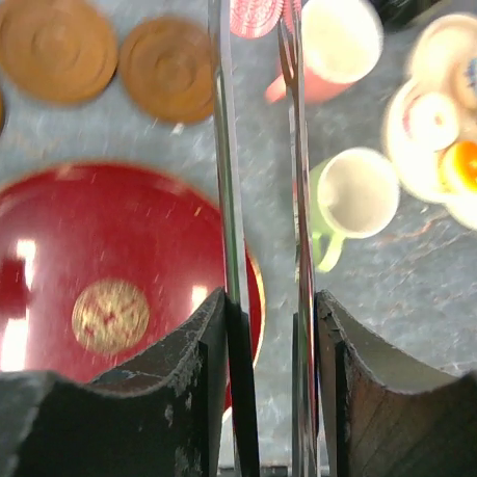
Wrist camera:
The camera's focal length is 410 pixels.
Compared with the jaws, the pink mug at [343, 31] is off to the right.
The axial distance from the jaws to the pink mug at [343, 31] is 340 millimetres.
